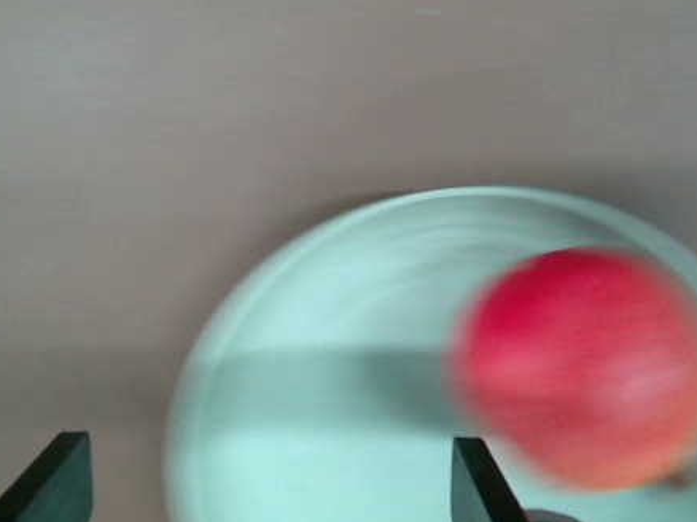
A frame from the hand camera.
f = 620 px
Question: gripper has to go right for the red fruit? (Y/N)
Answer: Y

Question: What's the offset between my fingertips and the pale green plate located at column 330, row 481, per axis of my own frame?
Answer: right by 17 mm, down by 55 mm, forward by 84 mm

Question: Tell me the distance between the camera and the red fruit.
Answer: about 181 mm

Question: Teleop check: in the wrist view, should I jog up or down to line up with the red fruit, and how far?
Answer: up by 16 mm

